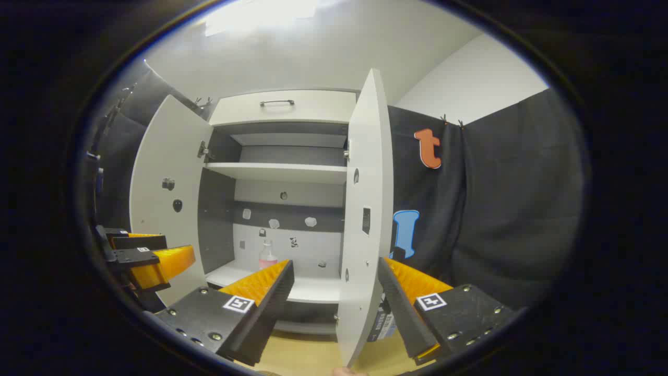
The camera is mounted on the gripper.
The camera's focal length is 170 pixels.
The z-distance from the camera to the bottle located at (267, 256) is 45.4 cm.
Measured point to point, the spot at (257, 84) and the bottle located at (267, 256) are 210.4 cm apart.
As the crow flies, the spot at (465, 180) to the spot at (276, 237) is 107.1 cm.
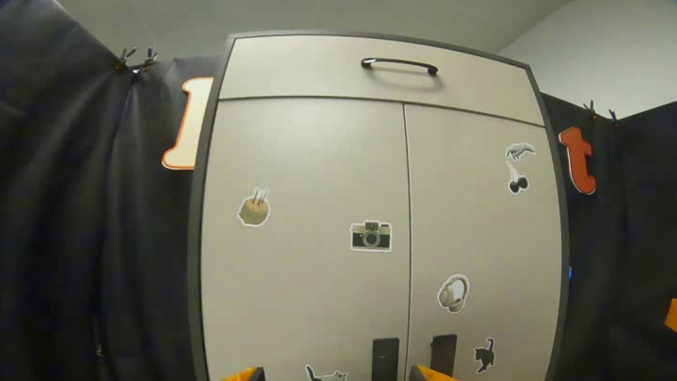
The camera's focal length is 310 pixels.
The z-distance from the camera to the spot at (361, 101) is 38.8 cm.
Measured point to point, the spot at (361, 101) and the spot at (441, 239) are 22.4 cm apart.
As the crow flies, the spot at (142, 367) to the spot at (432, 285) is 75.6 cm.
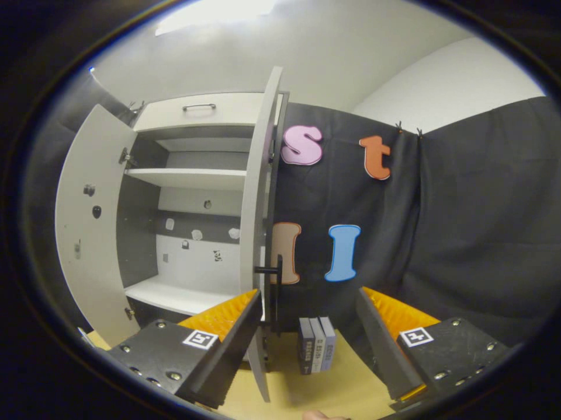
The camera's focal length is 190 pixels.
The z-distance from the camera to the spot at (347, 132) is 79.9 cm.
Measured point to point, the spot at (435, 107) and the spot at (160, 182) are 157.6 cm apart.
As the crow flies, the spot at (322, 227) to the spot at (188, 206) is 55.3 cm.
